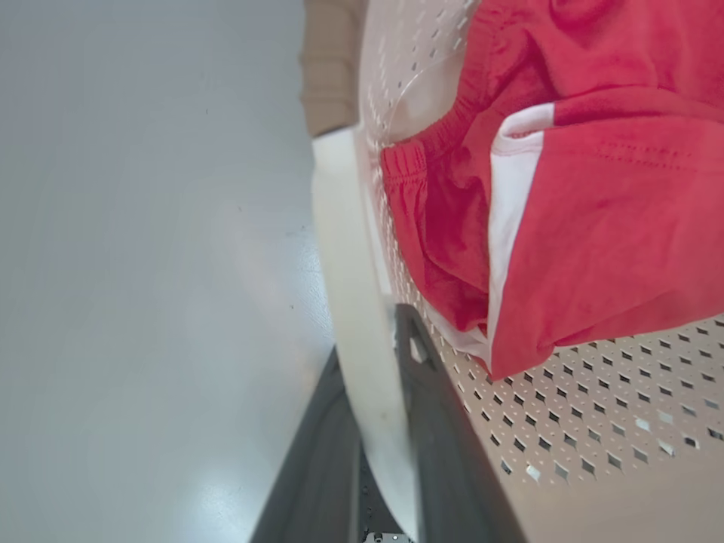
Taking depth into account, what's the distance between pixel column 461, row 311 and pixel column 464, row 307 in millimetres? approximately 3 millimetres
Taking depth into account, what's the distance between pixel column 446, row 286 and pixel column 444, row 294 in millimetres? approximately 4 millimetres
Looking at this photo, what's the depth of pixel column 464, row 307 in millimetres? approximately 185 millimetres
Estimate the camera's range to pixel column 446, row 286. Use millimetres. approximately 183 millimetres
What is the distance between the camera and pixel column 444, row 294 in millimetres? approximately 183 millimetres
